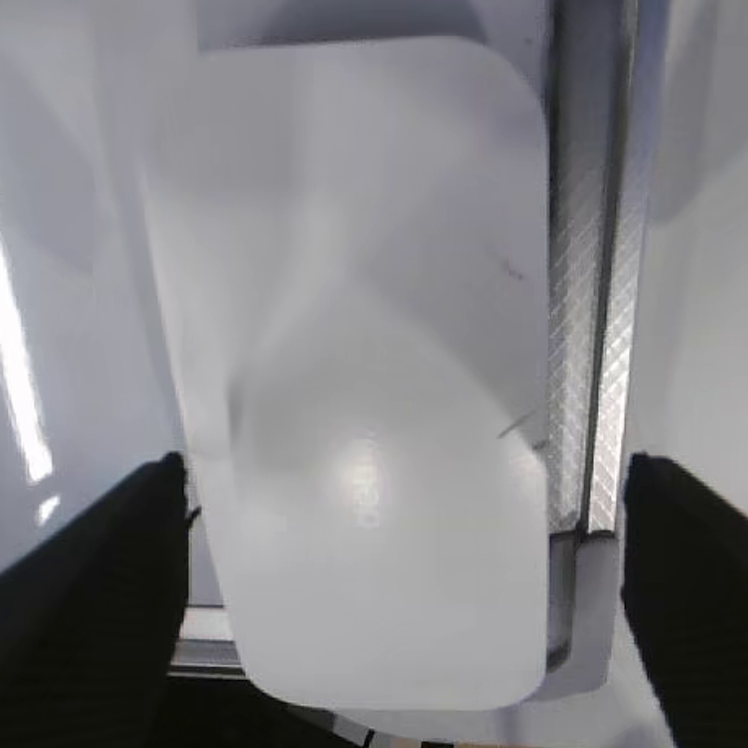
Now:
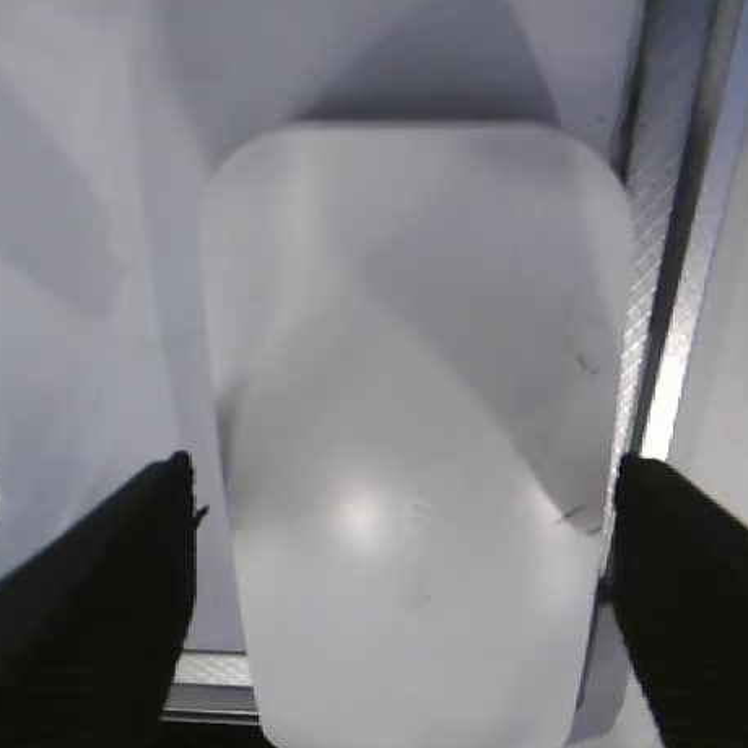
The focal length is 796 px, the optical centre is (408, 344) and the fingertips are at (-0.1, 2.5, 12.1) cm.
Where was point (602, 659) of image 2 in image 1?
[587, 609]
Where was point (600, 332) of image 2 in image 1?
[525, 242]
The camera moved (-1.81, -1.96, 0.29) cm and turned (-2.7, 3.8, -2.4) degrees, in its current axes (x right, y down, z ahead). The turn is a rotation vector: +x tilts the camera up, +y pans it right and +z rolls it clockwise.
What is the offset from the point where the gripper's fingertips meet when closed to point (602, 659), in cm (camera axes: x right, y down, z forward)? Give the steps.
In image 1: (587, 609)
Lens distortion: small
Without the rotation = (587, 609) rotated by (2.7, -3.8, 2.4) degrees = (520, 571)
Shift in y = 571 - 659 = -88 px
Pixels from centre = 571 - 344 = 227 px
Depth = (focal length × move down - pixels from centre × move ahead) / shift = (796 × (-1.96) - 227 × 0.29) / (-88) = (-1560.16 - 65.83) / (-88) = -1625.99 / (-88) = 18.5 cm
Right of the camera = (x - centre x) × depth / focal length = (602 - 408) × 18.5 / 796 = 4.5 cm
Down from the camera = (y - centre y) × depth / focal length = (659 - 344) × 18.5 / 796 = 7.3 cm
Offset = (right, down, depth) - fingertips = (4.5, 7.3, 18.5) - (-0.1, 2.5, 12.1) = (4.6, 4.8, 6.4) cm
If I closed now, would that point be between the fingertips? no
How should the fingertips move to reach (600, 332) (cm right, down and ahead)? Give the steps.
In image 1: (525, 242)
Lens distortion: small
Without the rotation = (525, 242) rotated by (2.7, -3.8, 2.4) degrees = (477, 208)
Shift in y = 208 - 332 = -124 px
Pixels from centre = 208 - 344 = -136 px
Depth = (focal length × move down - pixels from centre × move ahead) / shift = (796 × (-1.96) - (-136) × 0.29) / (-124) = (-1560.16 - (-39.44)) / (-124) = -1520.72 / (-124) = 12.3 cm
Right of the camera = (x - centre x) × depth / focal length = (600 - 408) × 12.3 / 796 = 3.0 cm
Down from the camera = (y - centre y) × depth / focal length = (332 - 344) × 12.3 / 796 = -0.2 cm
Offset = (right, down, depth) - fingertips = (3.0, -0.2, 12.3) - (-0.1, 2.5, 12.1) = (3.1, -2.7, 0.2) cm
If I closed now, would that point be between the fingertips? no
